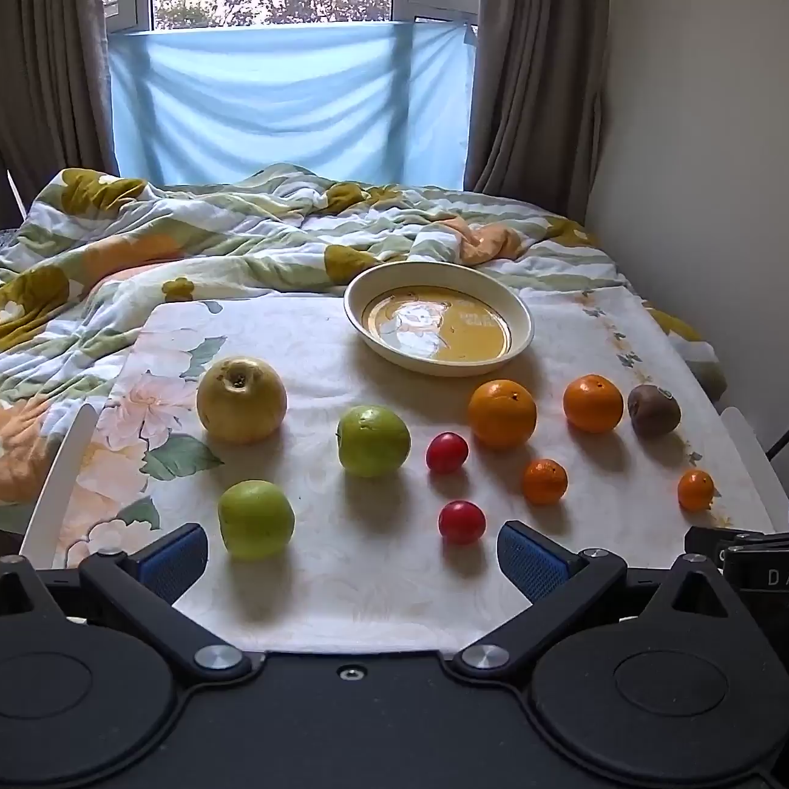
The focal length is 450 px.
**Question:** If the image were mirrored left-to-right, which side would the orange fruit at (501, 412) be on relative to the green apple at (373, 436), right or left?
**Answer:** Left.

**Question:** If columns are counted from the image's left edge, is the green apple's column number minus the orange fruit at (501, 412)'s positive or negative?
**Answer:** Negative.

